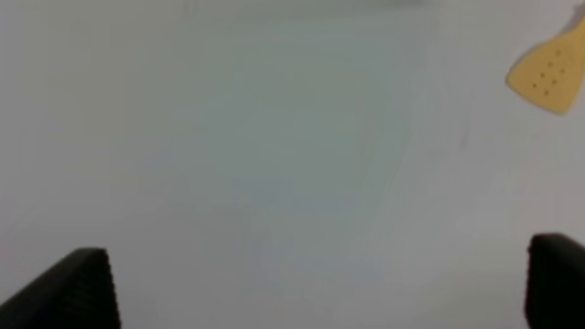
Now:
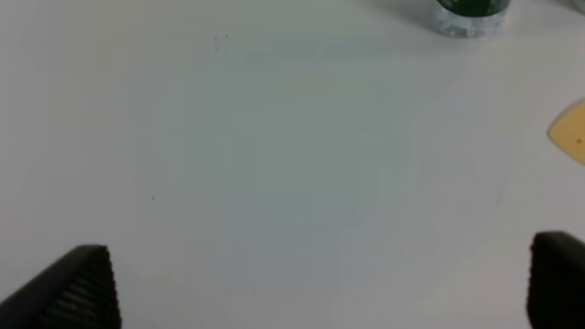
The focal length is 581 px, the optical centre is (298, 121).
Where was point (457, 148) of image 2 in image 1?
[424, 101]
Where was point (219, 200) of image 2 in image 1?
[207, 168]
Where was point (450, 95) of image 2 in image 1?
[415, 50]
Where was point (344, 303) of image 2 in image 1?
[331, 253]
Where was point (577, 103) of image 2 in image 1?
[532, 50]
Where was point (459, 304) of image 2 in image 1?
[434, 244]
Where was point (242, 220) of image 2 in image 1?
[231, 185]
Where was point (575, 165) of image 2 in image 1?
[532, 109]
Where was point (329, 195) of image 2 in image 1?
[310, 155]
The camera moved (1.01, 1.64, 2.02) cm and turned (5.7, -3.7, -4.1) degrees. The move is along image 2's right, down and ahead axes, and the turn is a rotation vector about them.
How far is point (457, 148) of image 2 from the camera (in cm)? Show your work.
Same point in image 1: (424, 101)
Lens distortion: small
Corrected for the turn = (424, 101) rotated by (-5.7, 3.7, 4.1) degrees = (463, 170)
Shift in y = 170 - 148 = 22 px
Pixels from centre = 170 - 121 = 49 px
Depth = (focal length * move down - pixels from centre * move ahead) / shift = (581 * 1.64 - 49 * 2.02) / 22 = (952.84 - 98.98) / 22 = 853.86 / 22 = 38.8 cm
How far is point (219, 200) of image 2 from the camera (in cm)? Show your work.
Same point in image 1: (207, 168)
Lens distortion: small
Corrected for the turn = (207, 168) rotated by (-5.7, 3.7, 4.1) degrees = (239, 221)
Shift in y = 221 - 200 = 21 px
Pixels from centre = 221 - 121 = 100 px
Depth = (focal length * move down - pixels from centre * move ahead) / shift = (581 * 1.64 - 100 * 2.02) / 21 = (952.84 - 202) / 21 = 750.84 / 21 = 35.8 cm
